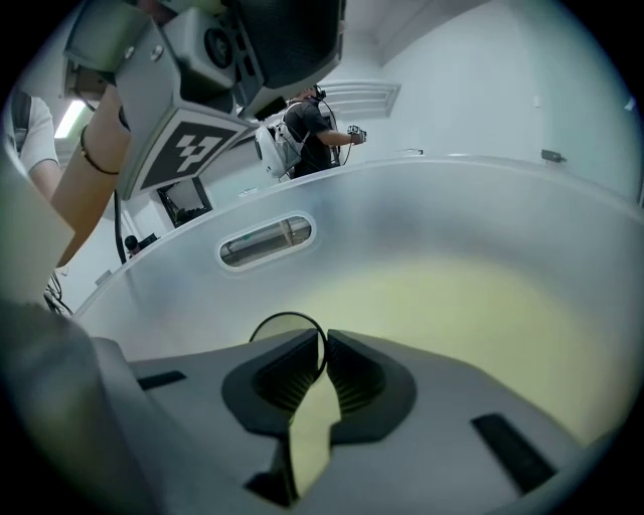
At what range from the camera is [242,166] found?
1882mm

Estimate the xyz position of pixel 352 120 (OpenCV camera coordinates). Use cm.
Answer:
(39.2, -196.2, 172.2)

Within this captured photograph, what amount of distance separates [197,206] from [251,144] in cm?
132.6

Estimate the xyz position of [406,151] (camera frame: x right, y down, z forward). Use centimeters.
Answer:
(103.4, -135.6, 158.0)

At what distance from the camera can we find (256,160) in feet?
6.153

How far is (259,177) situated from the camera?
2000 mm

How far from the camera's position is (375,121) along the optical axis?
5.744 ft

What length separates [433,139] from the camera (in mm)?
1309

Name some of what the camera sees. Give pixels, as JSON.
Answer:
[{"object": "clear cup", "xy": [274, 327]}, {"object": "translucent plastic basket", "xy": [424, 211]}]

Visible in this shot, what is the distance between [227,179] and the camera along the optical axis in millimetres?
1936

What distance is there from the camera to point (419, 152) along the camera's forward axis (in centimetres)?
154.7

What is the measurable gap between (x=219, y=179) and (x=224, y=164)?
0.802 feet

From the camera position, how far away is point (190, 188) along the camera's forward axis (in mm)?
1861
